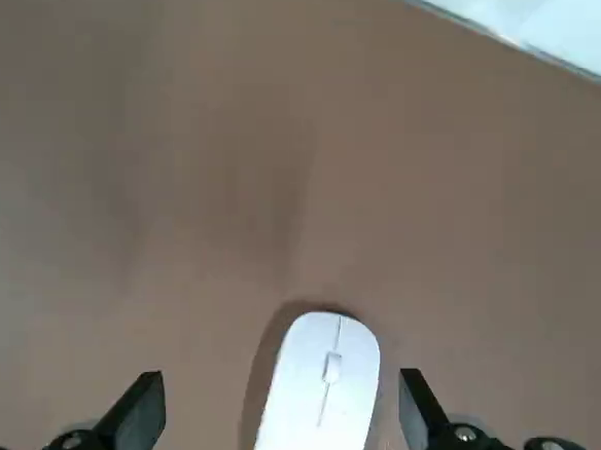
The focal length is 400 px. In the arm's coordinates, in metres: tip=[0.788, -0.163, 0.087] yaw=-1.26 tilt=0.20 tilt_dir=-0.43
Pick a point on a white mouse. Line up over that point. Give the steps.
White mouse: at (321, 398)
Spot straight below the gripper: (275, 332)
Offset right in the image ≈ 0.023 m
Offset up in the image ≈ -0.032 m
Image right, in the arm's axes = (cos(yaw), sin(yaw)) = (cos(-1.26), sin(-1.26)) = (0.306, -0.952)
Image up, in the arm's axes = (-sin(yaw), cos(yaw)) = (0.952, 0.306)
Move = offset right × image right + offset up × image up = 0.023 × (0.306, -0.952) + (-0.032) × (0.952, 0.306) = (-0.023, -0.032) m
New position = tip + move = (0.788, -0.163) + (-0.023, -0.032) = (0.765, -0.195) m
Length of the move = √((-0.023)² + (-0.032)²) = 0.039 m
Lined up to begin with (within 0.02 m)? 0.039 ≥ 0.02, so no
